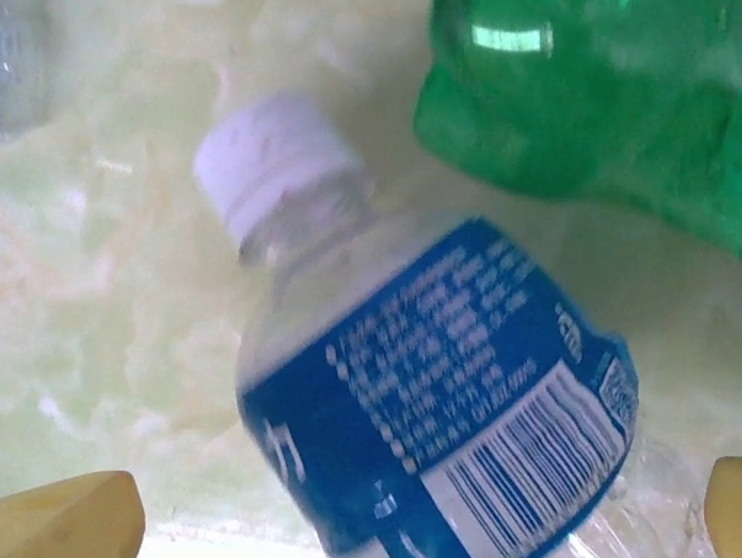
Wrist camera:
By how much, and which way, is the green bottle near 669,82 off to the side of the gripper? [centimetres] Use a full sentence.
To line the gripper up with the green bottle near 669,82, it needs to move 3.3 cm to the right.

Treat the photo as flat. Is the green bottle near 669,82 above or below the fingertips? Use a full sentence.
The green bottle near 669,82 appears above the fingertips in the photo.

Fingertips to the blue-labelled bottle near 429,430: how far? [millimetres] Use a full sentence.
From the end effector fingertips to the blue-labelled bottle near 429,430 it is 20 mm.

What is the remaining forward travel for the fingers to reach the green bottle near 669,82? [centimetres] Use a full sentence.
To be level with the green bottle near 669,82, the gripper must still advance 1.0 cm.

